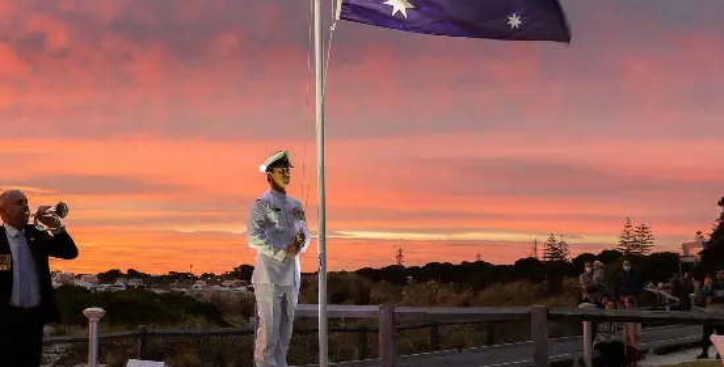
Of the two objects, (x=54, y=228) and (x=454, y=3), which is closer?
(x=54, y=228)

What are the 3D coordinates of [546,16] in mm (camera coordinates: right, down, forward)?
(1784, -1626, 12362)

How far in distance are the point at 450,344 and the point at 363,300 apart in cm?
1406

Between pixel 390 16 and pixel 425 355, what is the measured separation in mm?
10974

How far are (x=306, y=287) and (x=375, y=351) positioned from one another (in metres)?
21.0

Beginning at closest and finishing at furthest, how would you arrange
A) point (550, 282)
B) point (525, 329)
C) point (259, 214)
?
point (259, 214)
point (525, 329)
point (550, 282)

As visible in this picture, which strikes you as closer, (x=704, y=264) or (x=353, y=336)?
(x=353, y=336)

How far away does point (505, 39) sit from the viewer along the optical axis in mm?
12213

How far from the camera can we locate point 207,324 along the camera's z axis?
104 ft

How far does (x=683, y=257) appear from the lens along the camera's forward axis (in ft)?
219

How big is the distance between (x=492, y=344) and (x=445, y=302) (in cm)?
1588

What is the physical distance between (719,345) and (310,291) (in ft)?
117

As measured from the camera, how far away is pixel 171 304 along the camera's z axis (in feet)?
116

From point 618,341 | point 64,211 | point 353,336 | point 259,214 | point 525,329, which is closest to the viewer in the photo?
point 64,211

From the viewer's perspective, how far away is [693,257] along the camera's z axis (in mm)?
65599

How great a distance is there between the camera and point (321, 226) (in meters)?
11.2

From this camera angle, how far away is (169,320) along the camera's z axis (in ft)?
104

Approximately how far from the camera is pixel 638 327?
28.0 metres

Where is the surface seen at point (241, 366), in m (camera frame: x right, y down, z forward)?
(-2.09, 3.18, 21.84)

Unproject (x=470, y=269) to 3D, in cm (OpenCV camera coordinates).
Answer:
(622, 496, 7346)

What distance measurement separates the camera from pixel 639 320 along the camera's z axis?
11.8 metres

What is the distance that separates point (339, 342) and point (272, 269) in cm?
1381

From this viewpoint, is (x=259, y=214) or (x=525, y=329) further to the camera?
(x=525, y=329)
